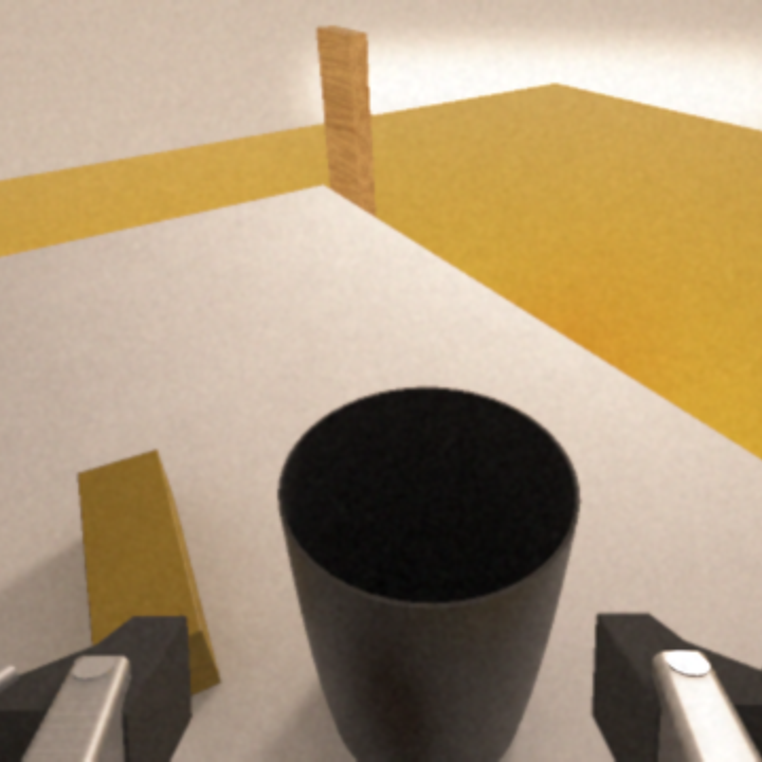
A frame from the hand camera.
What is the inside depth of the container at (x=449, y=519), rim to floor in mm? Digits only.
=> 144
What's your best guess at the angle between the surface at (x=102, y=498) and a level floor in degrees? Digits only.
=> 0
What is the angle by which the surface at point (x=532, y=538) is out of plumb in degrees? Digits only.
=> 1
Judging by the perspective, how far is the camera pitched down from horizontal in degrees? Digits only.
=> 36
